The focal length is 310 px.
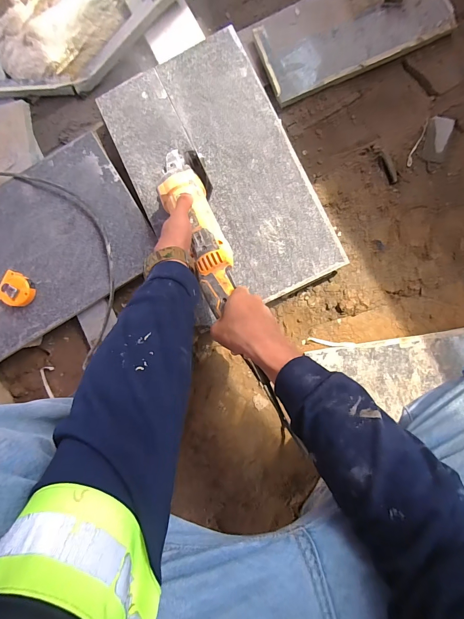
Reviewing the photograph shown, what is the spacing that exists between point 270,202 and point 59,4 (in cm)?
62.4

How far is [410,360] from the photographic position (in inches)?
21.73

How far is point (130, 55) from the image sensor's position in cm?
61.8

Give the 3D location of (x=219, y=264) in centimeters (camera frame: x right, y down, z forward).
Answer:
(-1.8, -6.5, 45.1)

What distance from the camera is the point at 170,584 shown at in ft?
0.746

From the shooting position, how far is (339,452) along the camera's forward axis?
0.271 meters

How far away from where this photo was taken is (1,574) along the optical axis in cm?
15.1

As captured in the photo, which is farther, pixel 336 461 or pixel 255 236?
pixel 255 236

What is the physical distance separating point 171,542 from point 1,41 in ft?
3.208

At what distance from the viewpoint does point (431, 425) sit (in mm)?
324

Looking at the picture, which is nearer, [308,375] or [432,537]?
[432,537]

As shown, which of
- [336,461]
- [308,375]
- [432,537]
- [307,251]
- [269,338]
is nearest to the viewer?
[432,537]

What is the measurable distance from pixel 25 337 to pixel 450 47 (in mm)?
966

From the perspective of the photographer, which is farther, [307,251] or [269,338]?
[307,251]

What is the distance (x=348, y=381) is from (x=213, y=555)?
192 mm

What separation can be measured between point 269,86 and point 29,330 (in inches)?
25.74

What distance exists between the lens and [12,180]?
60.7cm

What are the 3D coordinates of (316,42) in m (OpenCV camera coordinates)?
(0.158, -0.495, 0.575)

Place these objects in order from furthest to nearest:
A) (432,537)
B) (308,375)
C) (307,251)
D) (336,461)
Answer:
1. (307,251)
2. (308,375)
3. (336,461)
4. (432,537)

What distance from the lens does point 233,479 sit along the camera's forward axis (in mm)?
607

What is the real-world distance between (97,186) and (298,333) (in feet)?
1.569

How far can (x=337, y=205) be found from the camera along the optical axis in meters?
0.584

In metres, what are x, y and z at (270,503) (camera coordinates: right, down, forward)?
(0.075, 0.380, 0.607)
